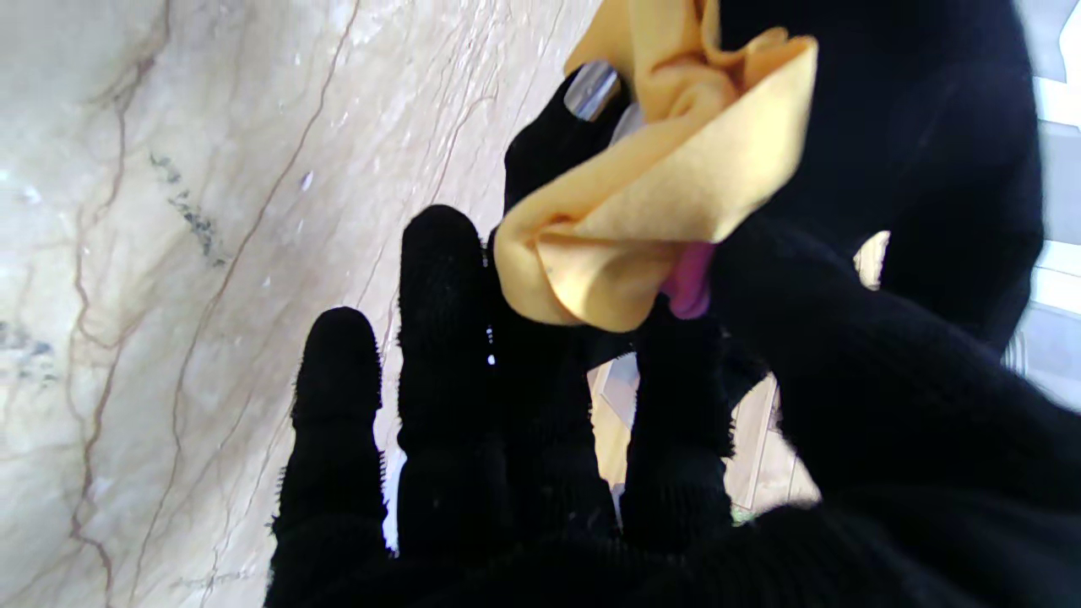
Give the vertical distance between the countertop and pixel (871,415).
6.6 inches

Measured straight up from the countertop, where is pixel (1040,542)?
7.0 inches

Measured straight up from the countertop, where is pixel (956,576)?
6.7 inches

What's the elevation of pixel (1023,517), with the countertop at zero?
6.9 inches

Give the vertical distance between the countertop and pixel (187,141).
0.0 inches

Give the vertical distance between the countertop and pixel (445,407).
4.3 inches

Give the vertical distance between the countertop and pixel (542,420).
5.0 inches

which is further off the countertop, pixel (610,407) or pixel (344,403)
pixel (610,407)

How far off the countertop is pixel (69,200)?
0.0 inches

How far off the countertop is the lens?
5.2 inches

